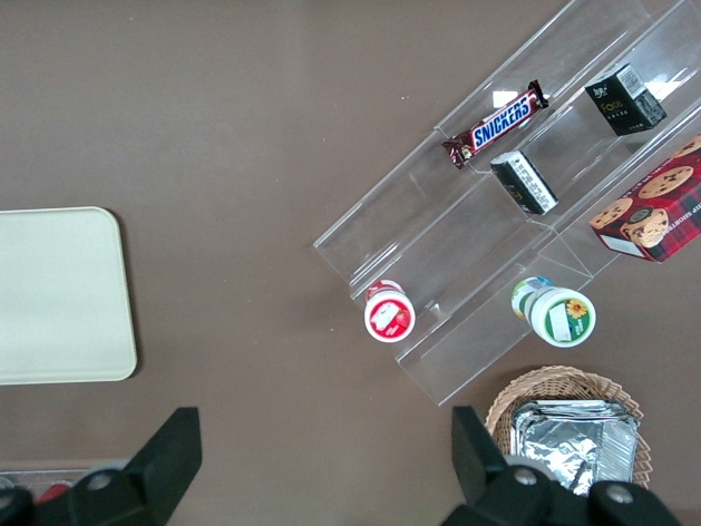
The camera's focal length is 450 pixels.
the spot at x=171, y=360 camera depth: 66cm.
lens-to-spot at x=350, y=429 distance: 67cm.
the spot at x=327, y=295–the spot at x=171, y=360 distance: 25cm.
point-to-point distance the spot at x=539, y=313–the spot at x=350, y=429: 39cm.
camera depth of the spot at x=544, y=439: 61cm.
